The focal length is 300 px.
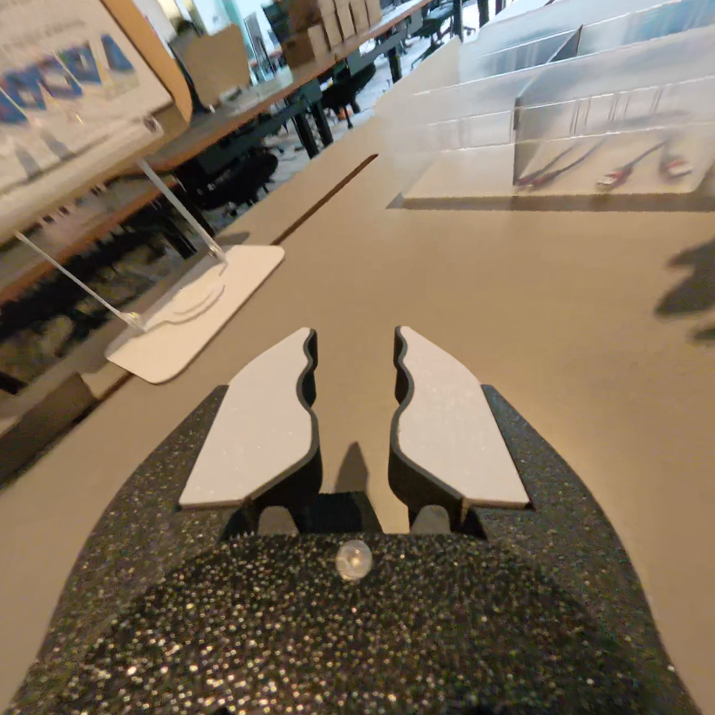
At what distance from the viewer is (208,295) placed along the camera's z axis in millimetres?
370

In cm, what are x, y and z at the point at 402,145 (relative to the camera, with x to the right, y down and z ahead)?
(4.8, -22.9, 32.4)

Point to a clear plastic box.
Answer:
(483, 127)

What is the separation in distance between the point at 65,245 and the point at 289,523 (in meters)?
1.619

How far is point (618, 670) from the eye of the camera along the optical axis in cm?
3.8

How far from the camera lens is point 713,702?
0.098 metres

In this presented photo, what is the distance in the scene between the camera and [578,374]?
179mm

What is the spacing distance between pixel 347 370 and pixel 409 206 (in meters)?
0.244

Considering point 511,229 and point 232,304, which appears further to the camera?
point 232,304

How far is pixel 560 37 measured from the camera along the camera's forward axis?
1.101 feet

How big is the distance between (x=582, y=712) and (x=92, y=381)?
0.467 metres

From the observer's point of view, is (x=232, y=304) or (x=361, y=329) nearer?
(x=361, y=329)

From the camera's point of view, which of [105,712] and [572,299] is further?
[572,299]

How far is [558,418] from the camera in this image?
0.167m

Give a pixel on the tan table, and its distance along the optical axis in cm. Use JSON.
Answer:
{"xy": [425, 270], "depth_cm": 28.1}

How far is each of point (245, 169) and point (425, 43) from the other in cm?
462.4

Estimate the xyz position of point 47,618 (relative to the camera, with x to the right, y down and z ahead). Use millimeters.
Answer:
(-199, 167, 192)

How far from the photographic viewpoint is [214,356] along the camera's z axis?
306 millimetres

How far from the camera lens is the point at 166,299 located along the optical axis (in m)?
0.413
